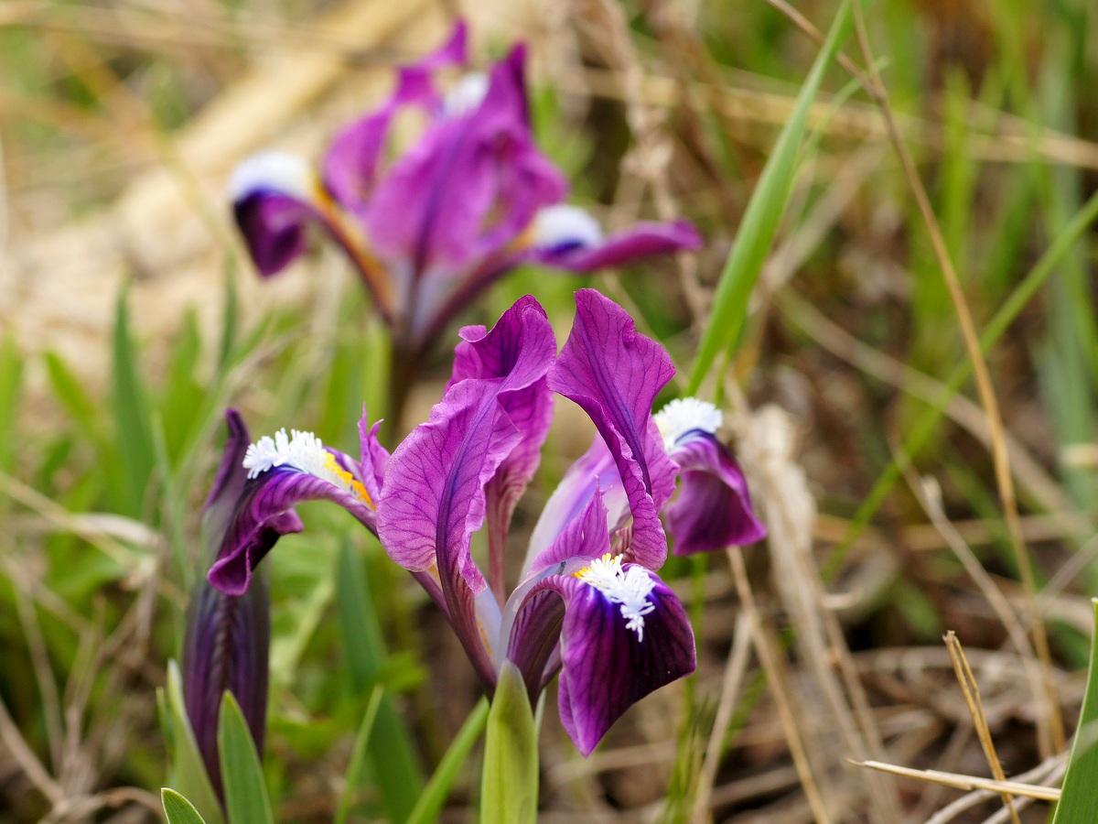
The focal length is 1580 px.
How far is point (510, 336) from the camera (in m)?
0.162
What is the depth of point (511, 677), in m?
0.159
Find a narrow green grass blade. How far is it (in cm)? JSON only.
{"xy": [130, 411], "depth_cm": 23.9}
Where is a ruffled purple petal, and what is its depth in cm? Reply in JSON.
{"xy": [460, 472], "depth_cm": 16.0}
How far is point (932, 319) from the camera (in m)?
0.307
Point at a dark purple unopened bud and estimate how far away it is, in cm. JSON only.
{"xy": [225, 624], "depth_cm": 17.7}
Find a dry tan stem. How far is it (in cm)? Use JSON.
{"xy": [975, 573], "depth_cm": 21.1}
